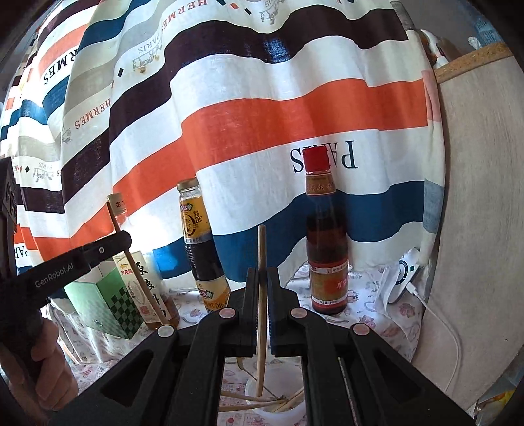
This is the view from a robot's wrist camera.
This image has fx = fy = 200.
> If the robot shifts sideways to the camera's left, does it go away from or toward the green checkered box at 104,305?
Toward.
> In top-left-origin pixel coordinates, is the y of the red-capped bottle at 326,240 minus the y of the white plastic cup negative or positive?
Negative.
> If the gripper ignored the item closer to the image's bottom edge, which of the red-capped bottle at 326,240 or the white plastic cup would it pick?
The red-capped bottle.
> If the two vertical halves of the frame changed places, would the part of the green checkered box at 104,305 be found to the right of the centre line?
Yes.
